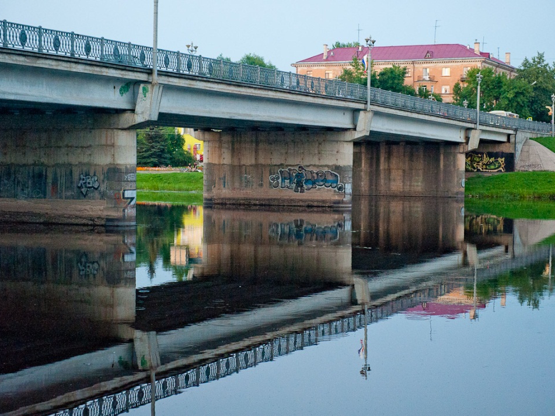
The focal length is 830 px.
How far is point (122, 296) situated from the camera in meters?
17.9

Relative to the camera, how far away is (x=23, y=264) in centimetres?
2273

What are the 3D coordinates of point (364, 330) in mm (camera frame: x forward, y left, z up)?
(14658, -1537, -2166)

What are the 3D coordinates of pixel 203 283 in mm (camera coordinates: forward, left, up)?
(19898, 1776, -1818)

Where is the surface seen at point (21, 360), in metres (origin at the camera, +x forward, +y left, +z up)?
(11.97, 3.68, -2.20)

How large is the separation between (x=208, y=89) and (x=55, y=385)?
28855 millimetres

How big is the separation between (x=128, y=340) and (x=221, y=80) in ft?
88.5

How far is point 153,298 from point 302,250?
10.4 metres

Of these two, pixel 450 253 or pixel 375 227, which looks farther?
pixel 375 227

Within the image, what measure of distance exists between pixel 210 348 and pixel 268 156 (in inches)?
1628

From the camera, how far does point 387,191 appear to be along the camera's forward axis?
76.5 metres

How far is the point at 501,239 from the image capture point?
111ft

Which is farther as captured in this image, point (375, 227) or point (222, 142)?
point (222, 142)

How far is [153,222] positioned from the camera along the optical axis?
41.6m

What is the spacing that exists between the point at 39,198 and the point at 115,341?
24.9 metres

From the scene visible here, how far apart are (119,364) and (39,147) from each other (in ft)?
88.4

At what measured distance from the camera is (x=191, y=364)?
39.1 feet

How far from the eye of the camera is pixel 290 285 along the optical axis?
1978cm

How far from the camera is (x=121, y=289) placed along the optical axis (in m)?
18.9

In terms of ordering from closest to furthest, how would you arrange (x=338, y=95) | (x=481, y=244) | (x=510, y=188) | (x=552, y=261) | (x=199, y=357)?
(x=199, y=357) < (x=552, y=261) < (x=481, y=244) < (x=338, y=95) < (x=510, y=188)

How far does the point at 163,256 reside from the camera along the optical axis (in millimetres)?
26219

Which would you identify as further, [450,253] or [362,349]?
[450,253]

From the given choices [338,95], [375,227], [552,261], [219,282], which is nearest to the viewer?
[219,282]
